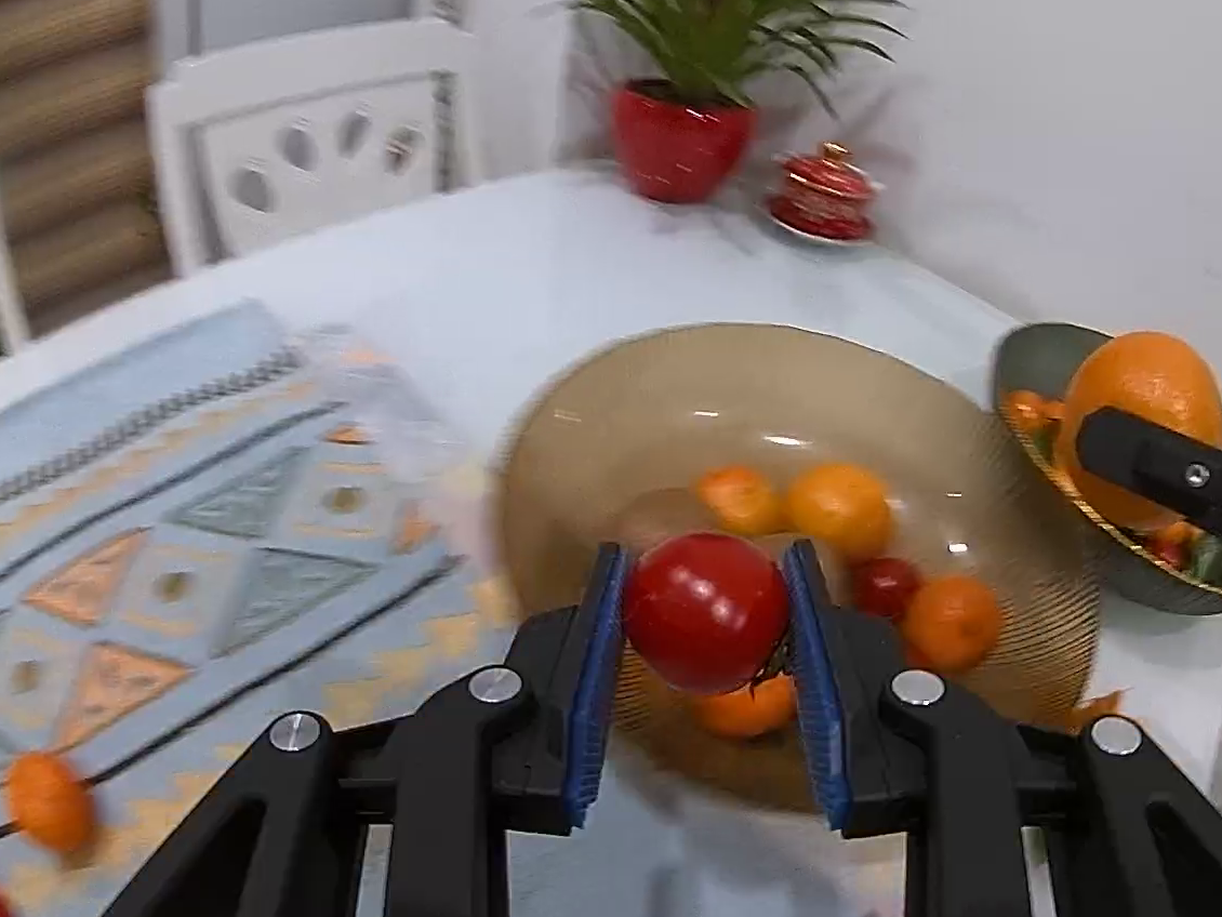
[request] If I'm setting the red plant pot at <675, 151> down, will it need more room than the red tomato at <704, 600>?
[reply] yes
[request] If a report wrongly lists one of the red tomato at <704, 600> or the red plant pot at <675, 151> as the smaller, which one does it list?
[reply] the red plant pot
